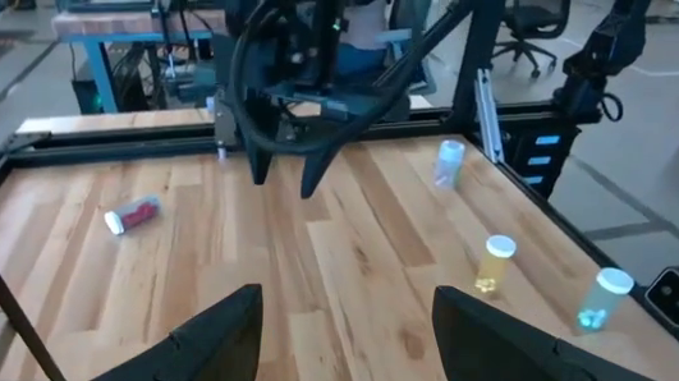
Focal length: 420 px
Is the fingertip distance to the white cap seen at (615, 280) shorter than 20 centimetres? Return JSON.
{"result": false}
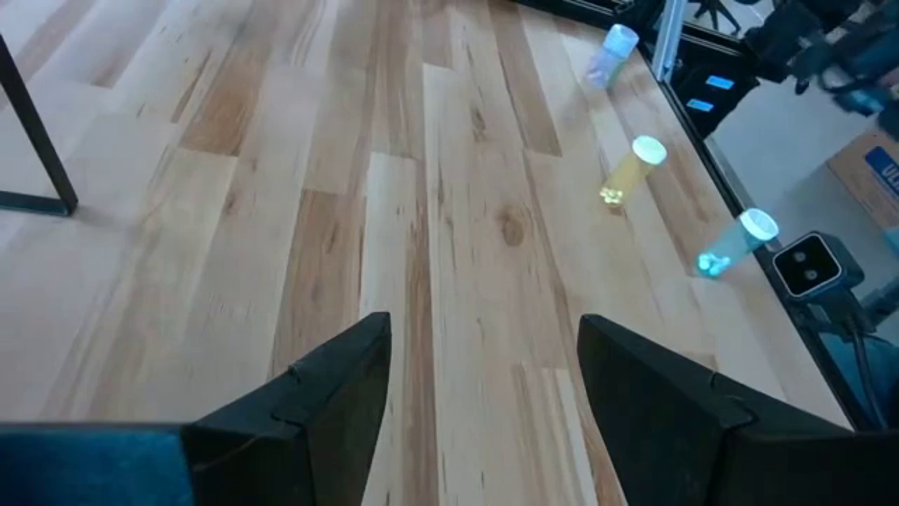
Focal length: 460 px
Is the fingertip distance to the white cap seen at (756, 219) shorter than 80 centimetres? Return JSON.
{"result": true}
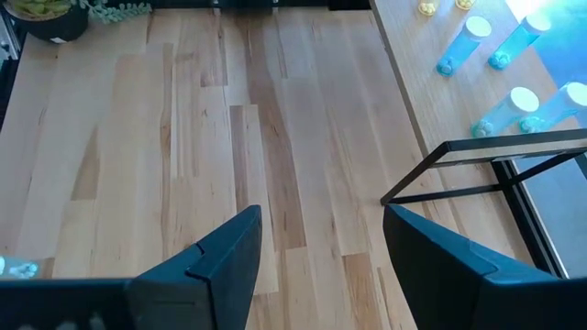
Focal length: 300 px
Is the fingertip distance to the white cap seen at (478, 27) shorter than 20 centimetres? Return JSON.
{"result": false}
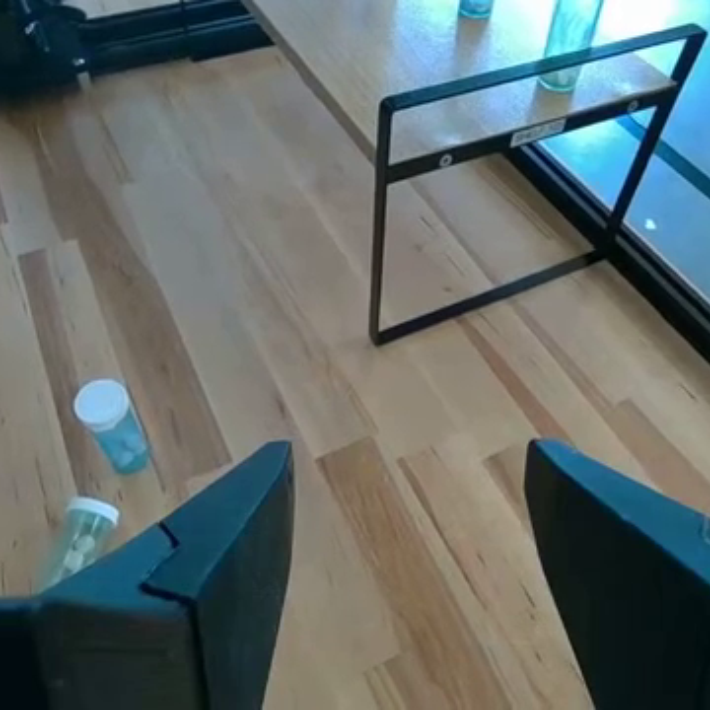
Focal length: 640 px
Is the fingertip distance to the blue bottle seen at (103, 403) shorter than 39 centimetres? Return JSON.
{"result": true}
